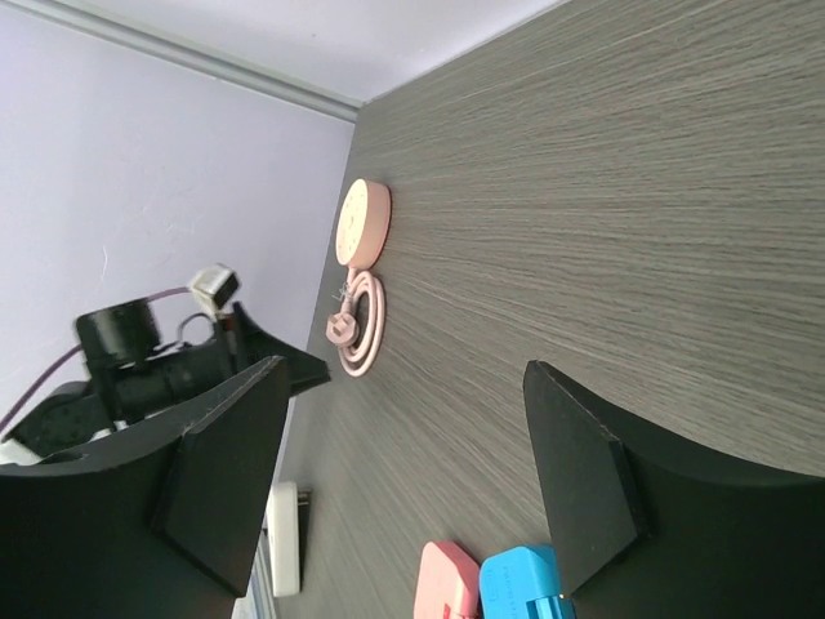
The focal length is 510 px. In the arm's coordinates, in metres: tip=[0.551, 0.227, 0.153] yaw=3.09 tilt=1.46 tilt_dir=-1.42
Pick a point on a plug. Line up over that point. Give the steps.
Plug: pixel (342, 328)
Spot straight below the gripper: (687, 422)
Error right in the image ≈ -0.369 m
Error up in the image ≈ 0.187 m
Image right, in the arm's axes = (cos(yaw), sin(yaw)) = (cos(3.09), sin(3.09)) = (-0.999, 0.052)
Image up, in the arm's axes = (-sin(yaw), cos(yaw)) = (-0.052, -0.999)
Move = error right × image right + error up × image up = -0.369 × (-0.999, 0.052) + 0.187 × (-0.052, -0.999) = (0.359, -0.206) m
New position = tip + move = (0.551, 0.227) + (0.359, -0.206) = (0.910, 0.021) m
Distance to move = √(0.359² + (-0.206)²) = 0.414 m
Lined up already (within 0.02 m)? 0.414 ≥ 0.02, so no
